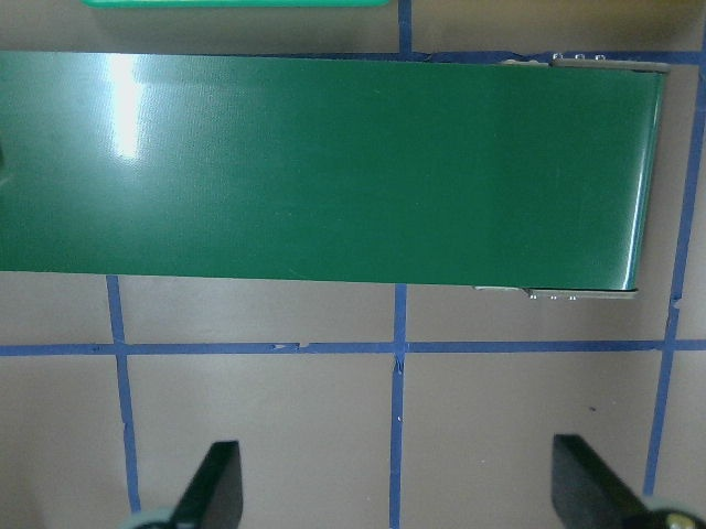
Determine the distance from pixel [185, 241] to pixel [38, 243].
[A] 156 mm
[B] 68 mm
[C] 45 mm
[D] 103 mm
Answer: [D] 103 mm
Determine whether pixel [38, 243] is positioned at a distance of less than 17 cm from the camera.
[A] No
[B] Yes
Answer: [A] No
